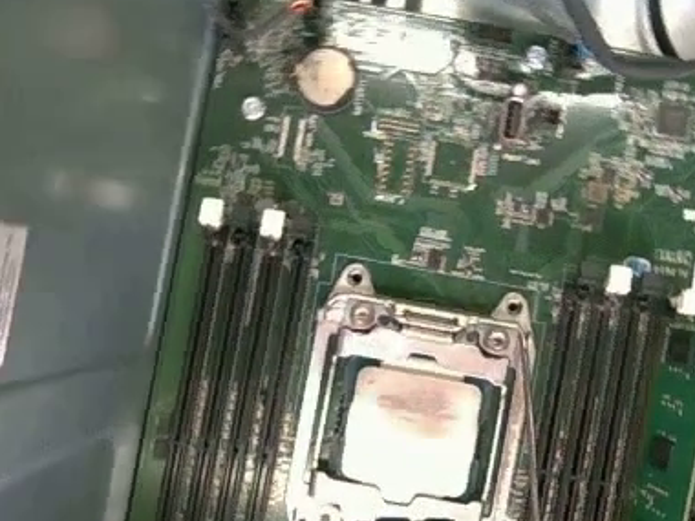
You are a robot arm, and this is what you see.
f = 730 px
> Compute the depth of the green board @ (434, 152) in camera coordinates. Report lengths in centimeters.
Approximately 25.4 cm.
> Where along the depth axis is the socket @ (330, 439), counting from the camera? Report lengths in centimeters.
Approximately 24.7 cm.
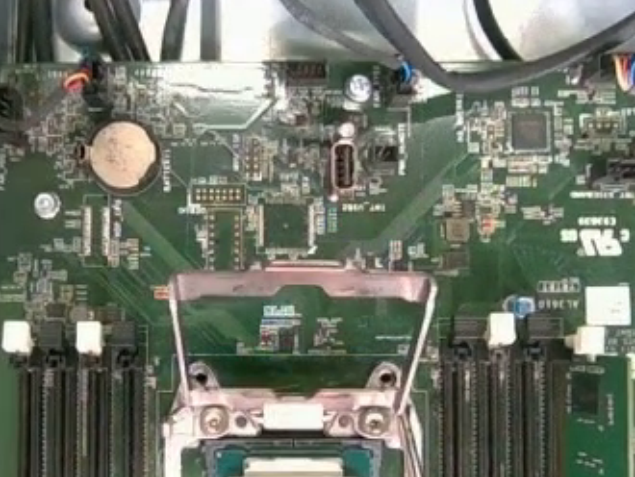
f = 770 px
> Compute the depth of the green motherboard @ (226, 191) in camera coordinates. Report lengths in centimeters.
Approximately 23.1 cm.
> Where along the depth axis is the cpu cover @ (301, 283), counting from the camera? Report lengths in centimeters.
Approximately 22.3 cm.
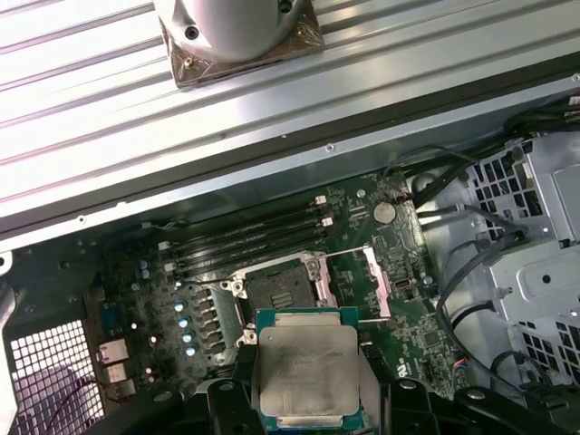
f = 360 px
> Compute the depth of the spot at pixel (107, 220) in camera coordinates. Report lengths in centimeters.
Approximately 19.1 cm.
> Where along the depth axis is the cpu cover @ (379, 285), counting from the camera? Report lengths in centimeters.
Approximately 32.8 cm.
